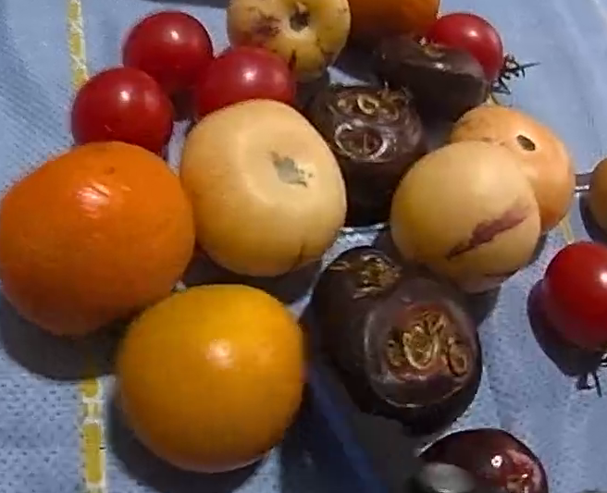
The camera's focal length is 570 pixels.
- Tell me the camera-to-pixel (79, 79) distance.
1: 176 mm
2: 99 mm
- 1
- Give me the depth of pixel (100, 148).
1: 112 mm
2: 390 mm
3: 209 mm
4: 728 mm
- 1
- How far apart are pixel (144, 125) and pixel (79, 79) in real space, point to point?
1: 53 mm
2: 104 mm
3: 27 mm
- 1
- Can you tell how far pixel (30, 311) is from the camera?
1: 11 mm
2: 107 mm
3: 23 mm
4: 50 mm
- 2
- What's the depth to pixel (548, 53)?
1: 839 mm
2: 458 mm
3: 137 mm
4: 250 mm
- 4
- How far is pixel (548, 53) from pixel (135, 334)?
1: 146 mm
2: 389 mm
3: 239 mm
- 3
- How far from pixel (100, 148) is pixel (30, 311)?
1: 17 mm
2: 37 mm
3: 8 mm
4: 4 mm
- 2
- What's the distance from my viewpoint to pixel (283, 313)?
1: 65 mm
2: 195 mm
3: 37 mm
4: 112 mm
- 4
